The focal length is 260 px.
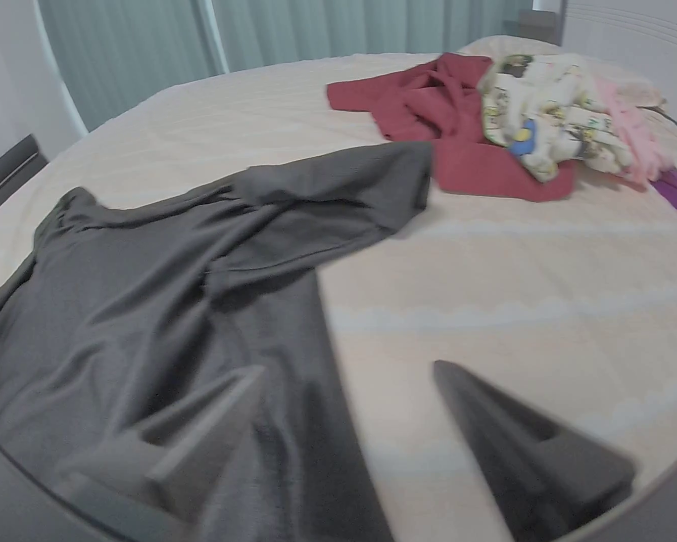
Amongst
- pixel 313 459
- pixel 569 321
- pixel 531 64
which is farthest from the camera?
pixel 531 64

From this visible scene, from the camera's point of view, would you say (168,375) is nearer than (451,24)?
Yes

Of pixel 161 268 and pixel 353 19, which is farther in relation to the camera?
pixel 353 19

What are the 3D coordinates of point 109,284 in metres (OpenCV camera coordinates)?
(-0.207, 0.019, 0.192)

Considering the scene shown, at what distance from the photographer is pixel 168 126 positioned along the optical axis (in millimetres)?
492

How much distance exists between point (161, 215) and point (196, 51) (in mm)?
1645

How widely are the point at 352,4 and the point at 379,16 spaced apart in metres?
0.154

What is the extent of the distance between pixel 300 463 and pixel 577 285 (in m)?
0.208

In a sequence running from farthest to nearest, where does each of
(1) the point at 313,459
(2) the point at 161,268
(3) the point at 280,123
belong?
(3) the point at 280,123 > (2) the point at 161,268 > (1) the point at 313,459

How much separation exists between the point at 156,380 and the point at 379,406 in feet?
0.434

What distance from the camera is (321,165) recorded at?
182 mm

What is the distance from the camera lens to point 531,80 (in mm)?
203

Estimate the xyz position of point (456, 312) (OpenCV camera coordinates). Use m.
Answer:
(0.073, 0.027, 0.154)

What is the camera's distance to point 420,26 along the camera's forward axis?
96.2cm

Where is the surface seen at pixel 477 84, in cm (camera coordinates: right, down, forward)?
(19.6, -25.3, 27.8)

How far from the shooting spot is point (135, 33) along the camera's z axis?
0.978 m

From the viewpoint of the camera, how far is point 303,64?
32.14 inches

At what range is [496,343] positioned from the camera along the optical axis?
0.454ft

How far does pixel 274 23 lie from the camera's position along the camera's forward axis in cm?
100.4

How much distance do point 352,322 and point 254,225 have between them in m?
0.108

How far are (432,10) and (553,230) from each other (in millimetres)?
1491

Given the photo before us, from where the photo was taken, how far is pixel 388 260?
18.6 cm

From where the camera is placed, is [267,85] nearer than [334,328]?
No
